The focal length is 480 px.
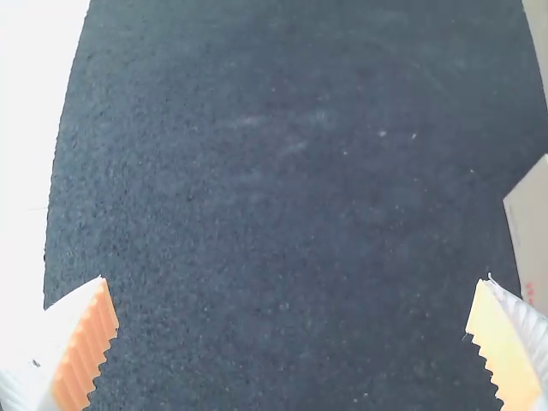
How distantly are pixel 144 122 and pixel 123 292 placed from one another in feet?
0.479

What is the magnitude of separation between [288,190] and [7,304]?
0.888ft

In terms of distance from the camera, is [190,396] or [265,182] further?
[265,182]

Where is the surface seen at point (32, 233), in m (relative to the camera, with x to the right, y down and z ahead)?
(-0.237, 0.017, 0.363)

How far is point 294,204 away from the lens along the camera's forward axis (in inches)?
13.97

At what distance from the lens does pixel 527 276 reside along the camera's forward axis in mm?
314

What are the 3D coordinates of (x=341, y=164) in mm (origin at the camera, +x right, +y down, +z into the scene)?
(35, -38, 365)

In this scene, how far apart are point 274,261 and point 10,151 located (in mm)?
296

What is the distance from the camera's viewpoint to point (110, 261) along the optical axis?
1.123 ft

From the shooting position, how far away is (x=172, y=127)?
380 mm

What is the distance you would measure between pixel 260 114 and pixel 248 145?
0.030 meters

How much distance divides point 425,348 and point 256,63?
0.904ft

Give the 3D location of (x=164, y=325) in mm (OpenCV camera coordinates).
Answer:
(-95, 81, 326)

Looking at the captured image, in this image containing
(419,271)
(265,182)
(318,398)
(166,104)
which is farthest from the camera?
(166,104)

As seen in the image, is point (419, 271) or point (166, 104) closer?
point (419, 271)

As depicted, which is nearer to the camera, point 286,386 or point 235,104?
point 286,386

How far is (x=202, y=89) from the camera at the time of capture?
1.286ft

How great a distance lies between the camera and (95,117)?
0.387 meters

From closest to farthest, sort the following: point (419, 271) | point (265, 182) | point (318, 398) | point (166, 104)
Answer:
point (318, 398) < point (419, 271) < point (265, 182) < point (166, 104)

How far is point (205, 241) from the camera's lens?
1.138 feet

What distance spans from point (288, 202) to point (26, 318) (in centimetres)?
24.5

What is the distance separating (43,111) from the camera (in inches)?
16.03

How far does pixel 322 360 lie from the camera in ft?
1.039
